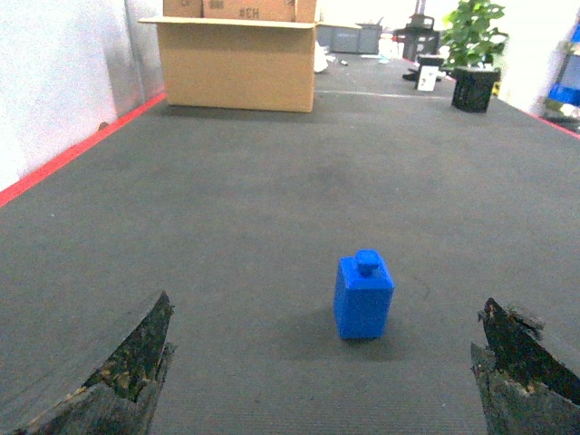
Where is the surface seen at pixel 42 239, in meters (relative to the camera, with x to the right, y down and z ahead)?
(-0.351, 0.018, 0.499)

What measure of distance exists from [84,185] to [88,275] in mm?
280

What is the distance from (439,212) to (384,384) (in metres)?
0.365

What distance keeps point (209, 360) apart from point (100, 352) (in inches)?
11.45

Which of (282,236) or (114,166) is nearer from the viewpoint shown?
(282,236)

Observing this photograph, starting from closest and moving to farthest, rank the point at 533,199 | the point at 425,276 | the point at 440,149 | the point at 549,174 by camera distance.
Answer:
the point at 425,276, the point at 533,199, the point at 549,174, the point at 440,149

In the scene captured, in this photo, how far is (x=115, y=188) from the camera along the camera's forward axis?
25.38 inches

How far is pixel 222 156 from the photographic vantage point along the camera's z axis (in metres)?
0.800

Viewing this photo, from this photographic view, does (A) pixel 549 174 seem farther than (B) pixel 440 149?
No

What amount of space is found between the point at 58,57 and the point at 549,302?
974 millimetres

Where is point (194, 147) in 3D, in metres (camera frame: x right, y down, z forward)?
(-0.240, -0.183, 0.846)

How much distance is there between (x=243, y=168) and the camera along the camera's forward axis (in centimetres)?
74.7

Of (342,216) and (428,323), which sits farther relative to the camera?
(342,216)

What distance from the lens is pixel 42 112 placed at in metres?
0.723

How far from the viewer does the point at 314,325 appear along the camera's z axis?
382 mm

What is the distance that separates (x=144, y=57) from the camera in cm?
119.3

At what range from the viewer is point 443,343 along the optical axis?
14.47 inches

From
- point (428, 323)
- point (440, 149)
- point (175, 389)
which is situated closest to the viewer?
point (175, 389)

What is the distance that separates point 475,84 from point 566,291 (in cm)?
97.7

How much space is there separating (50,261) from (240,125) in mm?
649

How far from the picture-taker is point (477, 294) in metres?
0.434

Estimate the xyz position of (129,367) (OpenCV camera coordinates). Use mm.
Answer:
(-36, 30, 77)

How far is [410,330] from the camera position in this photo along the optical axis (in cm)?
38.1
